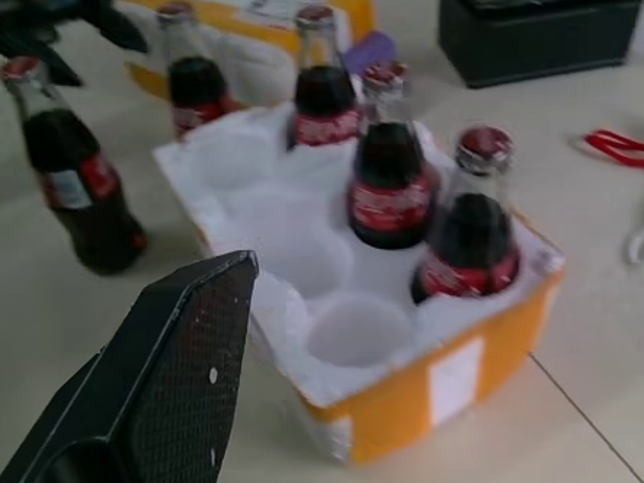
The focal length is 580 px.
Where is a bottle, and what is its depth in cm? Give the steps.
Pixel: (80, 185)
Opposite edges: (9, 60), (126, 266)
Size in the image = sqrt((126 - 9)**2 + (266 - 60)**2) = 237 px
True size ~ 16.7 cm
Distance = focal length * true size / size in the image = 580 * 16.7 / 237 = 40.9 cm
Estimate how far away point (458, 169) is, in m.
0.286
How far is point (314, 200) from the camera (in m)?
0.383
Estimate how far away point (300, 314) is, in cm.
31.7
